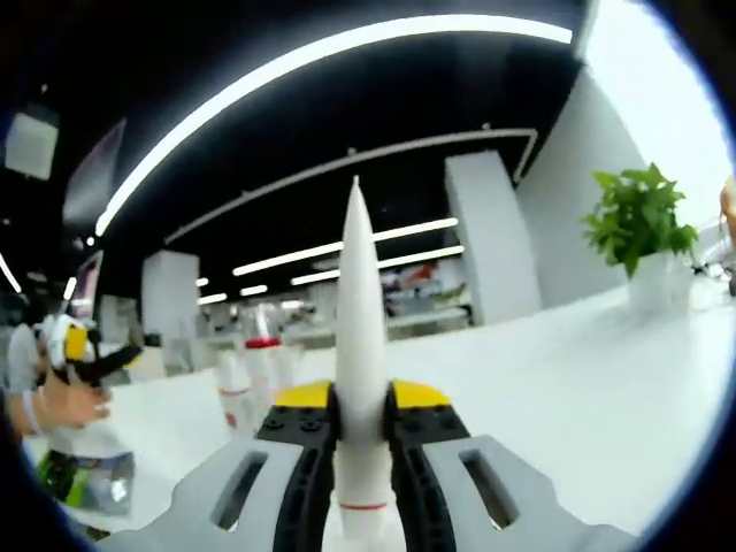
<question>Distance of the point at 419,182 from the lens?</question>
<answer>3.454 m</answer>
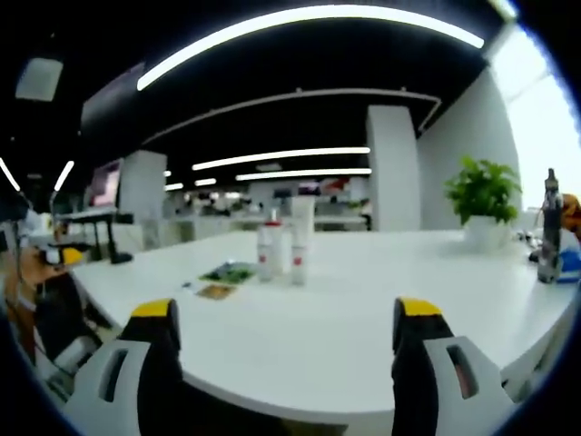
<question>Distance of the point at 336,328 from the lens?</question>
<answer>0.235 m</answer>
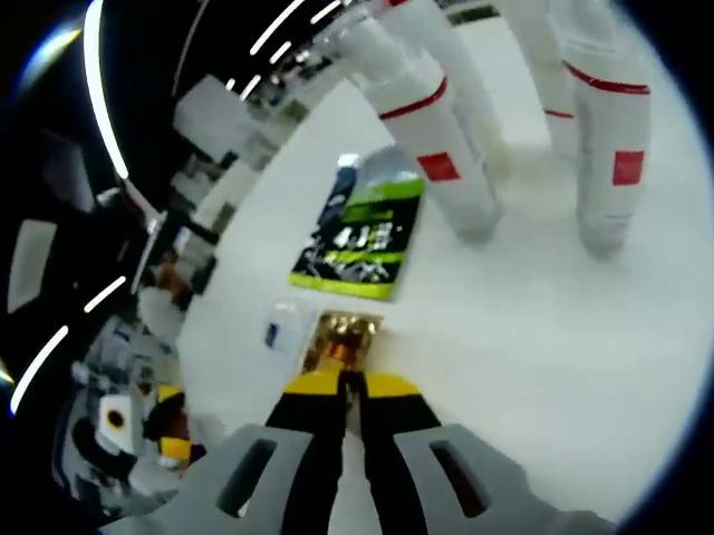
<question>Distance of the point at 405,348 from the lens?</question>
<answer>0.172 m</answer>
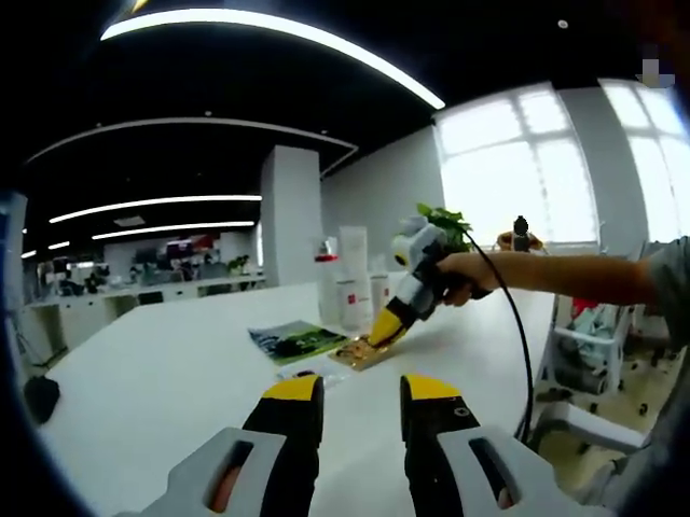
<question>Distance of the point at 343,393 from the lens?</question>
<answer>0.188 m</answer>
